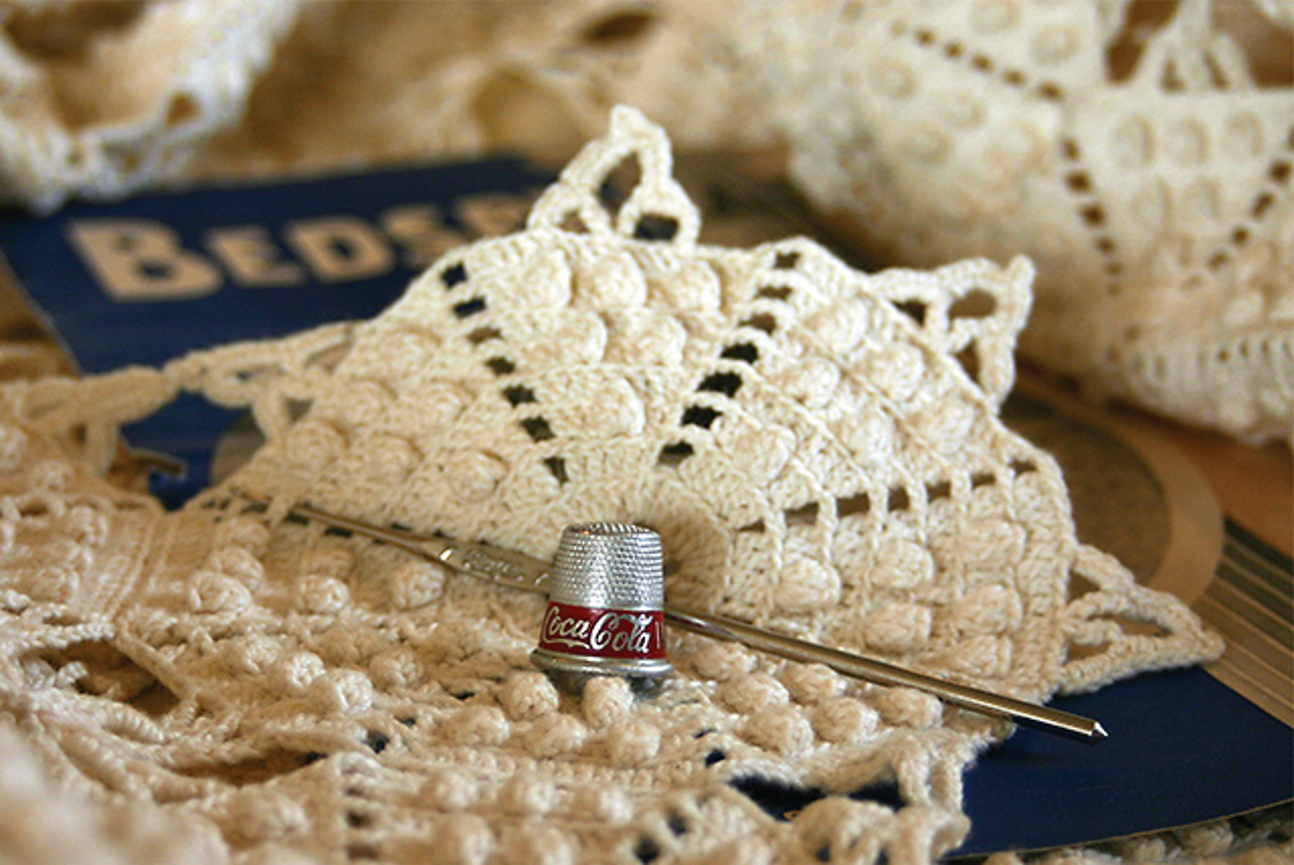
What's the depth to the metal crochet hook shaft?
Approximately 27.6 centimeters.
How far are the metal crochet hook shaft at [710, 627] and the thimble at [605, 605] from each other?
Approximately 2.3 centimeters.
Distance from camera: which is greater, pixel [1206, 273] or the red label on thimble at [603, 631]?
Pixel [1206, 273].
depth of the thimble at [605, 605]
Approximately 26.0 centimeters.
Next, the distance between pixel [425, 447] and the red label on thimble at [603, 631].
Approximately 5.3 centimeters.
Find the real distance, not the image one, between pixel [629, 389] and pixel [1206, 273].
Approximately 12.8 centimeters.
